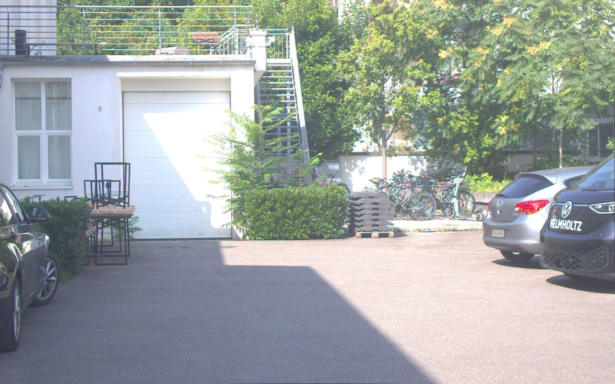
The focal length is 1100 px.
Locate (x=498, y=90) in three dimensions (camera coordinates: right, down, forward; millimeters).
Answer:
(5432, -2741, 30887)

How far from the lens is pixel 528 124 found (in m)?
31.0

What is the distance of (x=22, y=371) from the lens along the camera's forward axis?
8.39 m

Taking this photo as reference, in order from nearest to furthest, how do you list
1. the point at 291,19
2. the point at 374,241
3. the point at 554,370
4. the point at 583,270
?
the point at 554,370 → the point at 583,270 → the point at 374,241 → the point at 291,19

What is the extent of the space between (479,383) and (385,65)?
2344 cm

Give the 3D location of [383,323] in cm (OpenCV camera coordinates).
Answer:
(78, 134, 1097)

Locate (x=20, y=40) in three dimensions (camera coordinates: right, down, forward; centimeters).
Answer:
(-707, -365, 2728)

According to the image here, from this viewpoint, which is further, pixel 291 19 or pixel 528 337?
pixel 291 19

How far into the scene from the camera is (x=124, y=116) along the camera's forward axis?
24.2 m

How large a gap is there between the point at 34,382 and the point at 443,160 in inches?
1034

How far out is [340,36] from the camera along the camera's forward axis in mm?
36221

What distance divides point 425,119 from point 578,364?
25.8 meters

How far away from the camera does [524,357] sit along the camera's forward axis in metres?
8.91

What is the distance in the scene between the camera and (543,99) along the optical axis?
2880cm

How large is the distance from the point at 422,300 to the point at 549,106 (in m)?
17.2

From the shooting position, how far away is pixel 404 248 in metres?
21.4

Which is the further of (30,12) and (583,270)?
(30,12)

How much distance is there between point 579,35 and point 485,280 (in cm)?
1700

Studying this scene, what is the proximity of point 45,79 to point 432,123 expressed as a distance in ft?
52.8

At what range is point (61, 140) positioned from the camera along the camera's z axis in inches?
973

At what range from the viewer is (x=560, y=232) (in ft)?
45.1

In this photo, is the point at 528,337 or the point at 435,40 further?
the point at 435,40

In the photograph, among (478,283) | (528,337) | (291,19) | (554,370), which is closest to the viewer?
(554,370)
